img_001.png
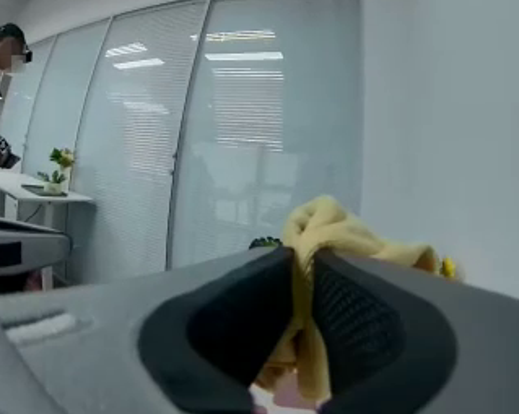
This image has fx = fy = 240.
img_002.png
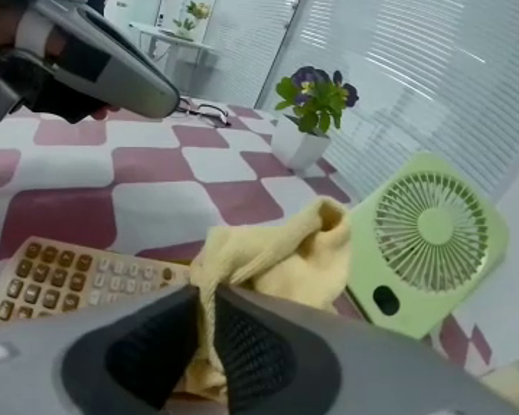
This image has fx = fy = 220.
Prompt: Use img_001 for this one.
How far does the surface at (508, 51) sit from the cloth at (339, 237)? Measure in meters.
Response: 0.618 m

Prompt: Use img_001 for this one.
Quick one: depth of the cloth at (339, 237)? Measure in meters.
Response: 0.117 m

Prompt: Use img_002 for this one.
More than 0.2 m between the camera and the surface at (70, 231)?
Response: no

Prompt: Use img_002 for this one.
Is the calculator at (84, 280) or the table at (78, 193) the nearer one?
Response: the calculator

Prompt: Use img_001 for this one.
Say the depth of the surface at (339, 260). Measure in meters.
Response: 0.102 m

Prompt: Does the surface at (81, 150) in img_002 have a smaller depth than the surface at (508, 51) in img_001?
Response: yes

